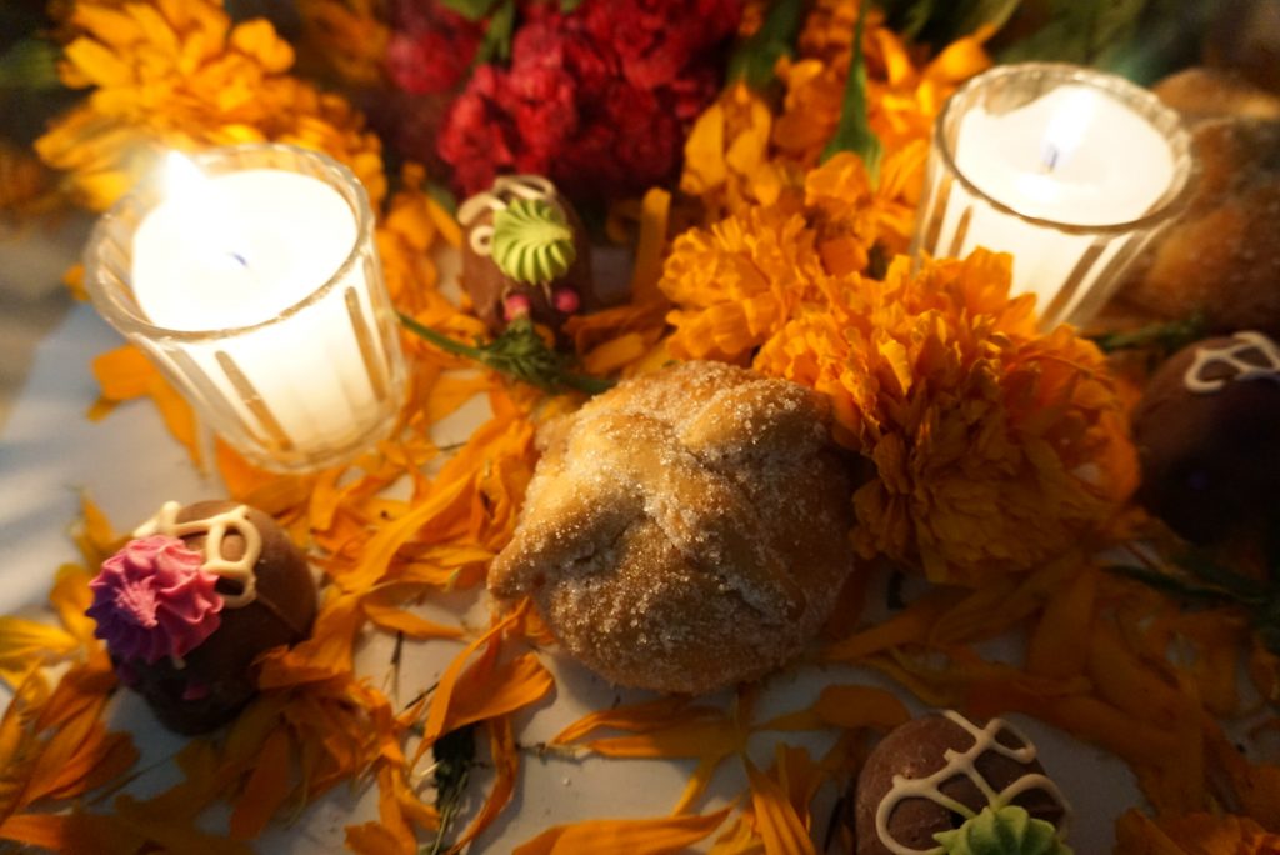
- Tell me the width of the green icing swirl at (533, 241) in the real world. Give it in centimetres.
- 2.1 centimetres
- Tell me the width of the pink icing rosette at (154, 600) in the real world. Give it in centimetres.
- 2.7 centimetres
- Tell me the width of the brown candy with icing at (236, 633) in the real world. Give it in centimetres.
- 4.0 centimetres
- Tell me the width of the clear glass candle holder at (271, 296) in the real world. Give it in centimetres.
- 6.2 centimetres
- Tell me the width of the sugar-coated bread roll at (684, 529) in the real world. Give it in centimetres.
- 7.0 centimetres
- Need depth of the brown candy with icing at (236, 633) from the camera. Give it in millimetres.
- 277 millimetres
